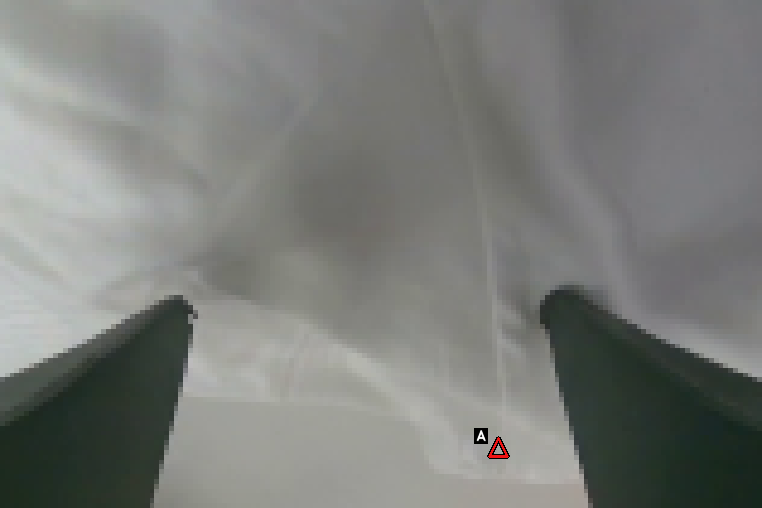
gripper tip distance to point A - 0.075 metres.
